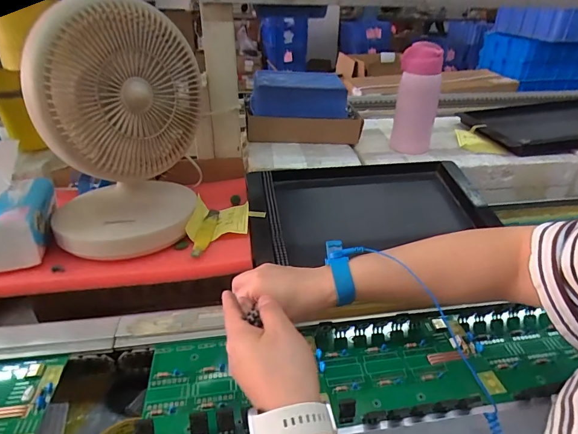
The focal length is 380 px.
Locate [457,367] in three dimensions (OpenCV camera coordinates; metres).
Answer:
(0.181, 0.161, 0.401)

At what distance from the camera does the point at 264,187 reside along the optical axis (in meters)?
0.60

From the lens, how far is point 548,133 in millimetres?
833

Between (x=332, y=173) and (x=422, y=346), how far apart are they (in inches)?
13.21

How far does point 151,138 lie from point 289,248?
233mm

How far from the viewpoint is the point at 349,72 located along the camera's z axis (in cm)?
220.4

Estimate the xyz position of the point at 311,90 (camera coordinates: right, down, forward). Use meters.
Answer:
(0.043, -0.241, 0.720)

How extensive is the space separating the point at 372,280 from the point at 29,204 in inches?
17.06

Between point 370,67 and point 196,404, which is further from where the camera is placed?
point 370,67

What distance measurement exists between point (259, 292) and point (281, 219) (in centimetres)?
18.9

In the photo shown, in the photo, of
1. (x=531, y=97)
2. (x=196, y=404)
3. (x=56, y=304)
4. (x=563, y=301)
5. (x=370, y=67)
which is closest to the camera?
(x=563, y=301)

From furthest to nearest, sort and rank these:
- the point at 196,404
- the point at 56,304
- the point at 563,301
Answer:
the point at 56,304 > the point at 196,404 > the point at 563,301

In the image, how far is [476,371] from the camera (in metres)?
0.40

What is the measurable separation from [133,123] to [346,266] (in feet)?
0.99

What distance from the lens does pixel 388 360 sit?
409 mm

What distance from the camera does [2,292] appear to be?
458 millimetres

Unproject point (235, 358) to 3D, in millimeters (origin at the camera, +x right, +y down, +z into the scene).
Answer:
(-40, 107, 288)

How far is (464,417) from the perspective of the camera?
0.34 m

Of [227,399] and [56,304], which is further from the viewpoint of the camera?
[56,304]

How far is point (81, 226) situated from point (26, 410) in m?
0.21

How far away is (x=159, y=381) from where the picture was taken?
0.39 meters

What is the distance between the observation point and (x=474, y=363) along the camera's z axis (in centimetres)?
40.3

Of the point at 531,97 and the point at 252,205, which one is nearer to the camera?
the point at 252,205
